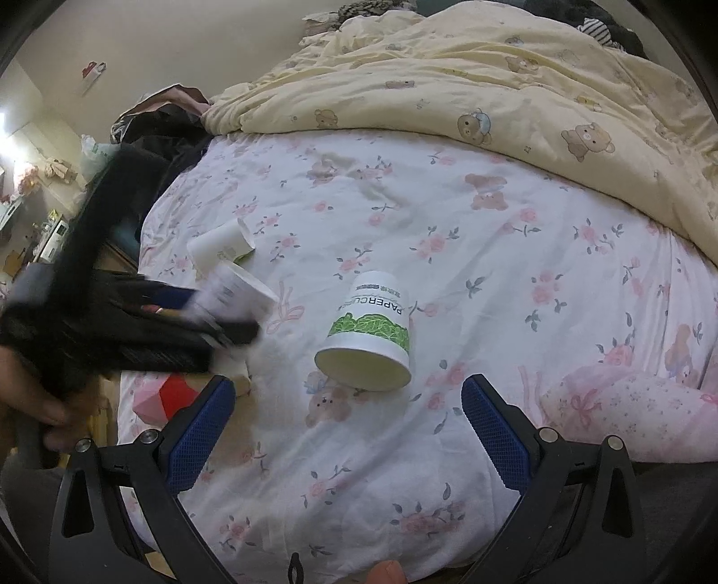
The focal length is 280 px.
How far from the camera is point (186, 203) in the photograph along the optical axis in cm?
53.7

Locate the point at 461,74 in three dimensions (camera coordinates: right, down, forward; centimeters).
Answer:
(20.3, -39.8, 33.8)

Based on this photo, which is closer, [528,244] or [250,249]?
[528,244]

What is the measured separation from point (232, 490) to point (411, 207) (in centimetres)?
36.2

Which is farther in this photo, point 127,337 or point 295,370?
point 295,370

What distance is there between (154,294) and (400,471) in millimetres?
244

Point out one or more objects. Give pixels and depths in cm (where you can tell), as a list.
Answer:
- floral sheet (493, 269): 22.7 cm
- yellow bear-print quilt (493, 76)
- pink pillow (628, 404)

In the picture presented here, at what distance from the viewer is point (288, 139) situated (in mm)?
523

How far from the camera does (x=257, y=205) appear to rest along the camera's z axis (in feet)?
1.430

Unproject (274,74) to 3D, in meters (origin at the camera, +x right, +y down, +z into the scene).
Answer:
(-0.328, -0.999, 0.896)

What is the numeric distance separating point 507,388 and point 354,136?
1.432 ft

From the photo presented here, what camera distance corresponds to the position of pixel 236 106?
62.0 cm

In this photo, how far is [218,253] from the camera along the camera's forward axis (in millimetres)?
337

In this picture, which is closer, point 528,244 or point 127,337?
point 127,337

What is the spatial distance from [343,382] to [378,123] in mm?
394

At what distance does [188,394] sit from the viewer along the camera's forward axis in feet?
0.839

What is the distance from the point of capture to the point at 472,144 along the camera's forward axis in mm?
300

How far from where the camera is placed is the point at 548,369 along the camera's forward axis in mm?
162
